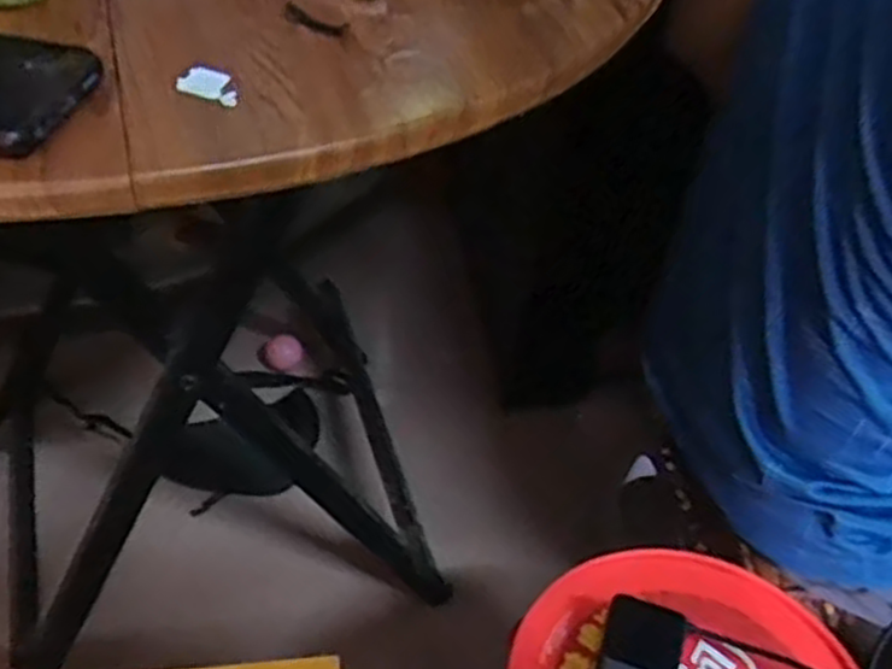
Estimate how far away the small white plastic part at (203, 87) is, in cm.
40.5
